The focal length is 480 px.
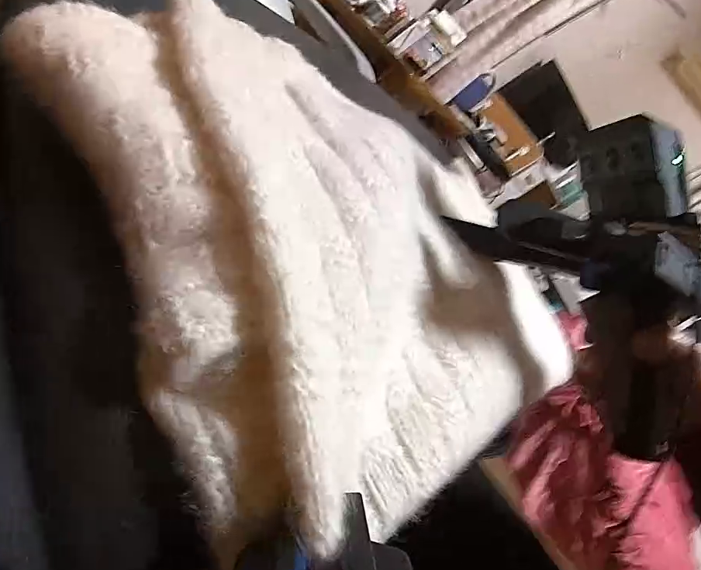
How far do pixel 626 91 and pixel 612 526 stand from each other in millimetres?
2734

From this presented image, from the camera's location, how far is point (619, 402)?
0.857ft

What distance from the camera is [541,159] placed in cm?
229.4

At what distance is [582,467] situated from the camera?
3.355ft

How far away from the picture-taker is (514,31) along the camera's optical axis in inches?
64.79

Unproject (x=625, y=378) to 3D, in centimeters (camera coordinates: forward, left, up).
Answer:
(25.7, -17.1, -5.0)

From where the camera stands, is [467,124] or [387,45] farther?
[467,124]

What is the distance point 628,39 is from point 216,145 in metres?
3.121

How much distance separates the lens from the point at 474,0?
159.6 cm

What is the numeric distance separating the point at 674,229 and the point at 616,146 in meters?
0.064

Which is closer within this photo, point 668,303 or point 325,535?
point 325,535

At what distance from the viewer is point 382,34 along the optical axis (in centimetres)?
143.8

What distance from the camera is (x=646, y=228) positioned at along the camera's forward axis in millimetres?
238

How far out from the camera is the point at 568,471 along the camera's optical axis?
3.414ft

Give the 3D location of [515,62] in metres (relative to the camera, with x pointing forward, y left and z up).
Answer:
(2.180, -0.844, 1.181)

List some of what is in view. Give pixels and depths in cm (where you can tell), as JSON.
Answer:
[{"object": "white knitted sweater", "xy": [271, 241]}, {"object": "cluttered desk", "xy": [433, 63], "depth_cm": 153.9}, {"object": "pink garment", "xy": [588, 481], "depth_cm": 100.5}]

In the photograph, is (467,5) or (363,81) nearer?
(363,81)

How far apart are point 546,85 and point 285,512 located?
9.113 ft
